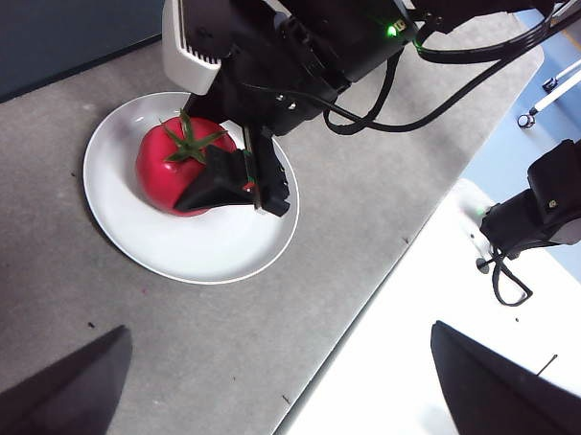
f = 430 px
the flat black tray @ 55,38 distance from fingertips: 15 inches
the grey-white plate @ 189,254 distance from fingertips: 10 inches
the glossy red tomato @ 163,171 distance from fingertips: 9 inches
